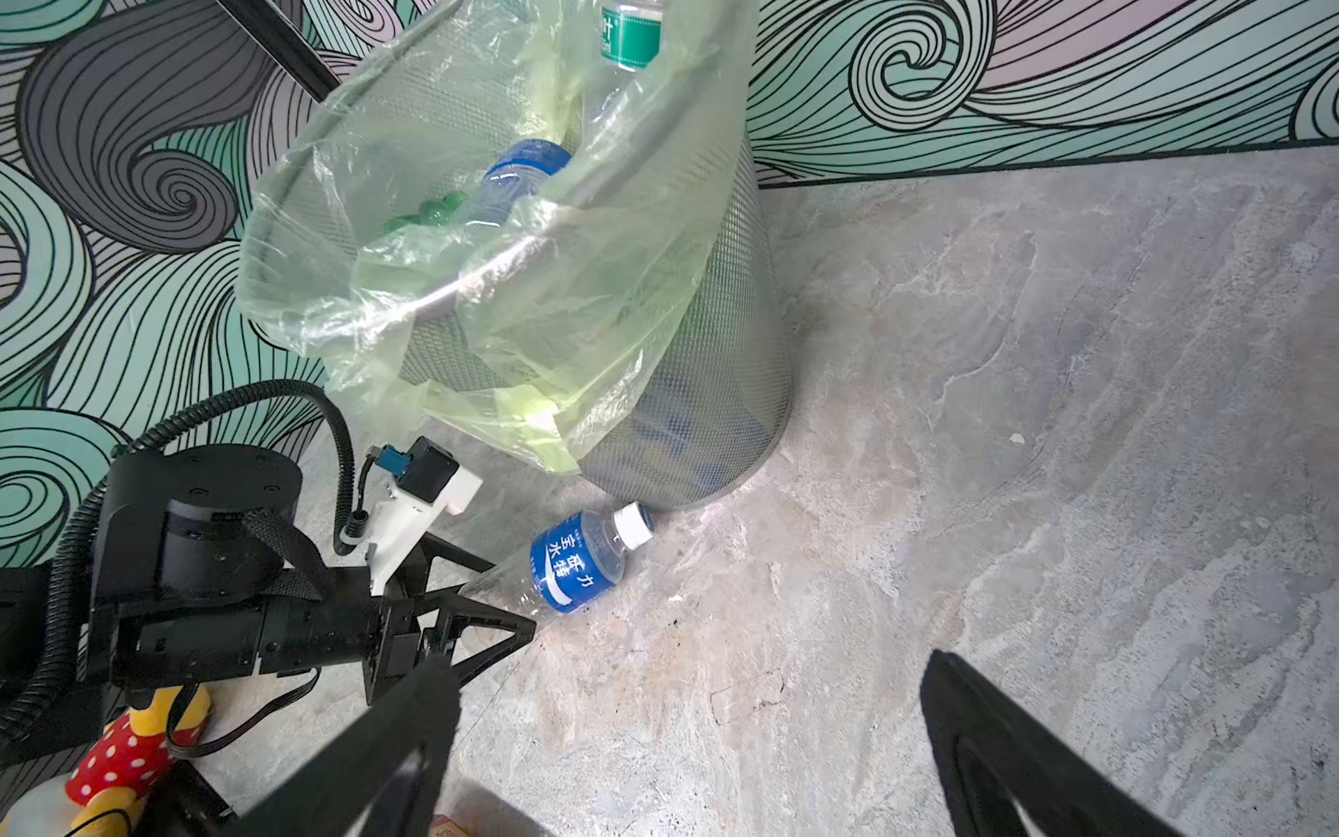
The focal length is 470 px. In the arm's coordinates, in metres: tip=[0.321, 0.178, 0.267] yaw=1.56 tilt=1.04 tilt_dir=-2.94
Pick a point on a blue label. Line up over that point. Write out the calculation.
Blue label: at (569, 579)
Going straight down, the gripper lands at: (819, 700)
Error right in the image ≈ -0.163 m
Error up in the image ≈ 0.073 m
Image right, in the arm's axes = (cos(yaw), sin(yaw)) = (cos(1.56), sin(1.56)) = (0.011, 1.000)
Image up, in the arm's axes = (-sin(yaw), cos(yaw)) = (-1.000, 0.011)
Move = error right * image right + error up * image up = -0.163 * (0.011, 1.000) + 0.073 * (-1.000, 0.011) = (-0.075, -0.162) m
Target = tip + move = (0.321, 0.178) + (-0.075, -0.162) = (0.246, 0.016) m
Length of the move = sqrt((-0.075)^2 + (-0.162)^2) = 0.179 m
Lined up before moving (within 0.02 m)? 0.179 >= 0.02, so no
